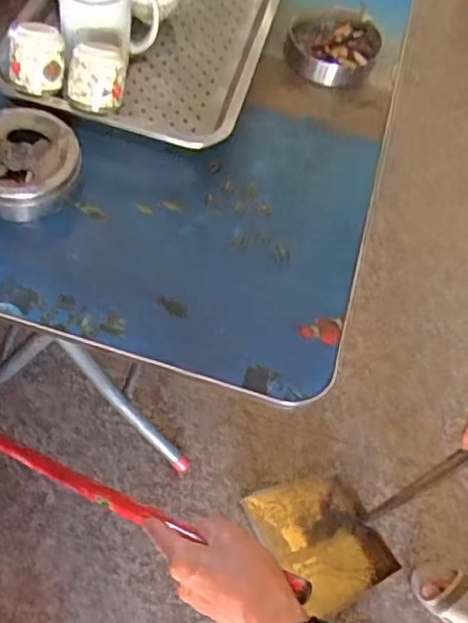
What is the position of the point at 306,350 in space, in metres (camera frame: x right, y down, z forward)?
(0.069, 0.043, 0.628)

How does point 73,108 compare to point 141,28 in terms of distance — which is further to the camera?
point 141,28

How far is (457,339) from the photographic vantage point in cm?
153.0

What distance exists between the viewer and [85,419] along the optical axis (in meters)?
1.259

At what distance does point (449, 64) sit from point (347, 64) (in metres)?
1.366

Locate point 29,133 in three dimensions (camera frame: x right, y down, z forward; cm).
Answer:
(-22.5, -19.0, 66.3)

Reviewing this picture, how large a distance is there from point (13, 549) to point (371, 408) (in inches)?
32.88

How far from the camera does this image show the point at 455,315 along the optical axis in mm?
1572

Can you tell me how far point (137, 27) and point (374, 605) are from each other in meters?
1.072

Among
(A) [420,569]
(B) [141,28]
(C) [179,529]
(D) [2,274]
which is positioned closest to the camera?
(C) [179,529]

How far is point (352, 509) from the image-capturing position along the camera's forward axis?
1277 mm

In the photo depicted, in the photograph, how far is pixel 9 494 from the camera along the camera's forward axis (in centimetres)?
116.2

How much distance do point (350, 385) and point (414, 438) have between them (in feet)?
0.585

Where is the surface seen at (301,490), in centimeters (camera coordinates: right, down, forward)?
(13.9, 38.3, 127.8)

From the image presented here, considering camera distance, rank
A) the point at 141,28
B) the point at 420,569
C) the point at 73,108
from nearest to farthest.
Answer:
1. the point at 73,108
2. the point at 141,28
3. the point at 420,569

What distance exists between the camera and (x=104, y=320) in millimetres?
599

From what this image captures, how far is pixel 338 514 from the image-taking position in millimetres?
1268

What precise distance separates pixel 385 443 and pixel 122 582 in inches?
25.46

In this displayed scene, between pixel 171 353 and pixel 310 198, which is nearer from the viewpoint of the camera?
pixel 171 353

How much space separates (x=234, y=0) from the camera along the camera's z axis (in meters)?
0.850

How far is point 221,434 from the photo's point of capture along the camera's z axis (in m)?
1.314

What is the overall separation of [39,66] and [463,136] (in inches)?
59.61

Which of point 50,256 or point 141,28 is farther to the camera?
point 141,28
